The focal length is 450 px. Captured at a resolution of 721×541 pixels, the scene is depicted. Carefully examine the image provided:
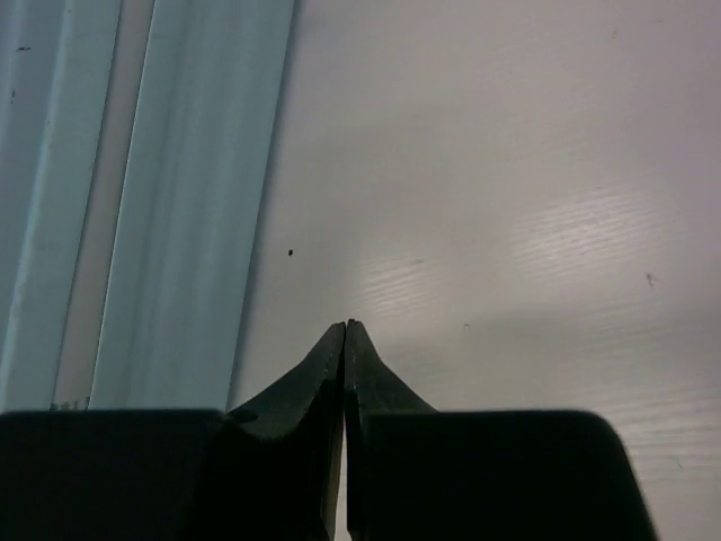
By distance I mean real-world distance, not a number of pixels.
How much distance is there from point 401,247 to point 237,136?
0.406ft

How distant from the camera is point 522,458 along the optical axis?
0.032m

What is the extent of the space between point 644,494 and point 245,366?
232 mm

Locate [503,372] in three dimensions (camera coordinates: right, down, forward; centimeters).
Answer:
(7.8, 5.3, 23.9)

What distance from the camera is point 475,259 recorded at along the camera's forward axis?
0.818 ft

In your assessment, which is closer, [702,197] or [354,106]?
[702,197]

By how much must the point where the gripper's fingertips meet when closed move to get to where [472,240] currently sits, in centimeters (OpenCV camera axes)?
(7.0, -3.8, 10.2)

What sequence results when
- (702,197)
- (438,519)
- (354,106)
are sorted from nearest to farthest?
1. (438,519)
2. (702,197)
3. (354,106)

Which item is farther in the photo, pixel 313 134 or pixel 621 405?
pixel 313 134

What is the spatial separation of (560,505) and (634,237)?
234mm

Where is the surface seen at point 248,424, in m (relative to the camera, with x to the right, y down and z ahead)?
(-0.017, 0.024, 0.070)

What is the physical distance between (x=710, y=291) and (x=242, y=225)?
258mm

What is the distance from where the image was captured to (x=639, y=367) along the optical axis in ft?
0.713

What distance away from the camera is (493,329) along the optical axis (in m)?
0.243

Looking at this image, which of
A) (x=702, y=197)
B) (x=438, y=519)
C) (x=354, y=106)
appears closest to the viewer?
(x=438, y=519)

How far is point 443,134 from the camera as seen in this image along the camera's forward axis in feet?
0.862

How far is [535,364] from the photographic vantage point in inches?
9.22

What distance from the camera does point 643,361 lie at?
21.7 cm

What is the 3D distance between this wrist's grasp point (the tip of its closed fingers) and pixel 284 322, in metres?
0.145

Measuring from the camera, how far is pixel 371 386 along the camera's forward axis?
9.2 cm

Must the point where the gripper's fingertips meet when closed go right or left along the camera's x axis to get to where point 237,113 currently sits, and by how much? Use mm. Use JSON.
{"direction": "left", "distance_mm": 70}

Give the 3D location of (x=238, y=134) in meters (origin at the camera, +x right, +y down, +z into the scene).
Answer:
(-0.075, -0.088, 0.279)

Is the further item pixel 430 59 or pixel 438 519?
pixel 430 59

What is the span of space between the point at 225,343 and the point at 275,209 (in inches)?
3.64

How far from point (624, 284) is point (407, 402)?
18.9cm

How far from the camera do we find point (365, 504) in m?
0.031

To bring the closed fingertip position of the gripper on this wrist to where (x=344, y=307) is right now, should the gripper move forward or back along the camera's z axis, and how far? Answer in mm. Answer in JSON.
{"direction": "forward", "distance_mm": 125}
